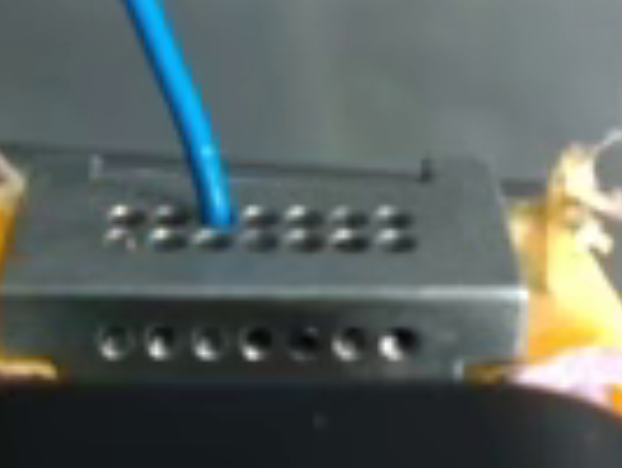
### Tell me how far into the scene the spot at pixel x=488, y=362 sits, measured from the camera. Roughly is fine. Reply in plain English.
That's 12 cm.

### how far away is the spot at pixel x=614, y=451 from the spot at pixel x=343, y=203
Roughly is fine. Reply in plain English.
Estimated: 5 cm.

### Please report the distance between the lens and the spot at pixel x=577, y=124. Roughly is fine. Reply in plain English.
Close to 24 cm.

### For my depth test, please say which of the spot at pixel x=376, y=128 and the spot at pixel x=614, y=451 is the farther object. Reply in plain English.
The spot at pixel x=376, y=128 is the more distant one.

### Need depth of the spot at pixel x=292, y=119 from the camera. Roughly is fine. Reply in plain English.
About 25 cm.

